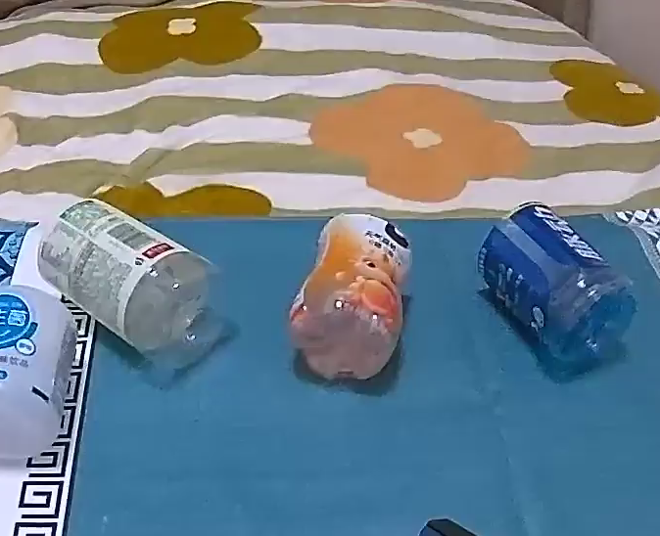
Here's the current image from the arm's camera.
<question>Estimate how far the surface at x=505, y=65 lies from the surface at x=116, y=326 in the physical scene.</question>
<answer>94.2 centimetres</answer>
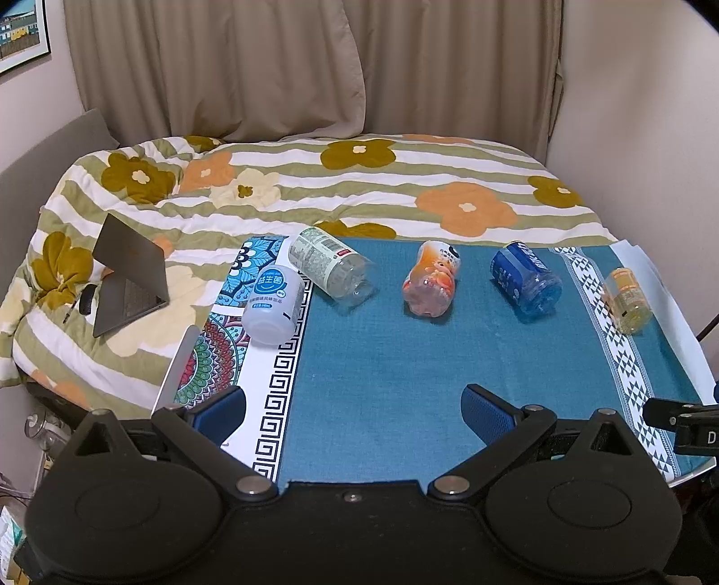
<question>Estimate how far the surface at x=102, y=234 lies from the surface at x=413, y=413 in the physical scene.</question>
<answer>74.3 centimetres</answer>
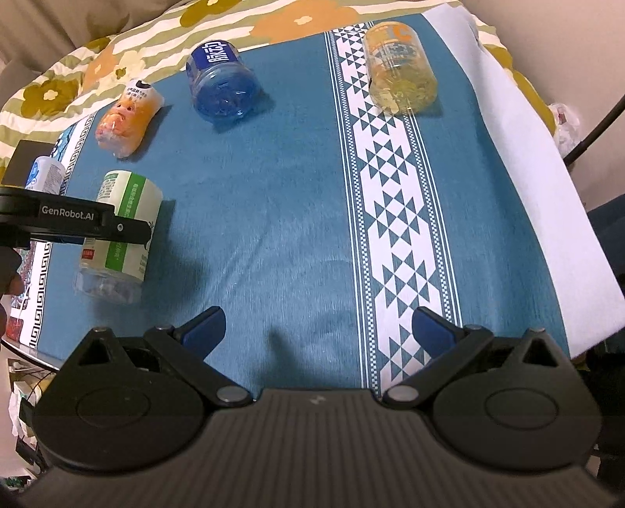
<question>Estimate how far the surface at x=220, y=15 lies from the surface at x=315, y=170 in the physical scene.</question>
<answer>89.1 centimetres</answer>
